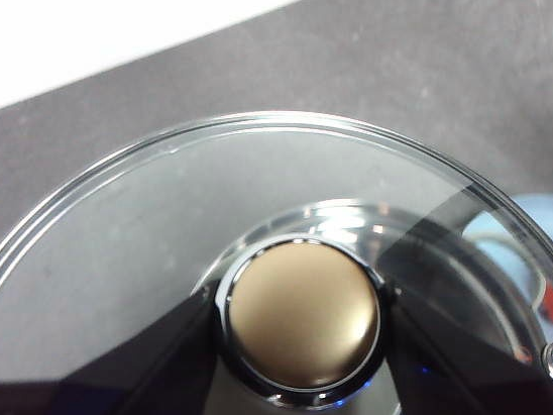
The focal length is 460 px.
From the viewpoint of this photo, the spot at pixel x=103, y=83 is 66.7 centimetres away.
Going straight from the spot at pixel x=48, y=234 to the spot at pixel x=390, y=286 covers 13.5 centimetres.
The spot at pixel x=331, y=104 lies at roughly 60.5 centimetres from the camera.
Out of the spot at pixel x=56, y=97 and the spot at pixel x=390, y=286, closest to the camera is the spot at pixel x=390, y=286.
Straight-line distance, the spot at pixel x=103, y=83 to the spot at pixel x=266, y=56: 23.6 centimetres.
The extra depth of the spot at pixel x=266, y=56 over the spot at pixel x=48, y=234 is 48.5 centimetres.
